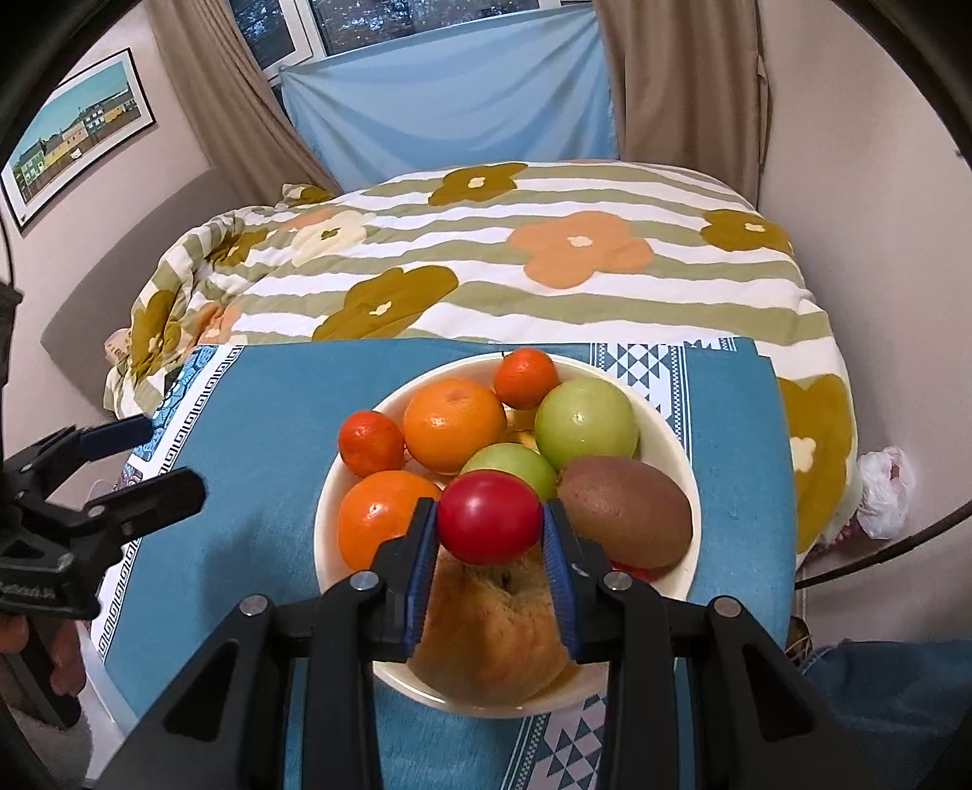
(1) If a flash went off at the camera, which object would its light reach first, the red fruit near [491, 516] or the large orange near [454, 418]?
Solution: The red fruit.
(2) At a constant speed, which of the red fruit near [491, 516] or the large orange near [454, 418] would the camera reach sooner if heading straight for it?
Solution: The red fruit.
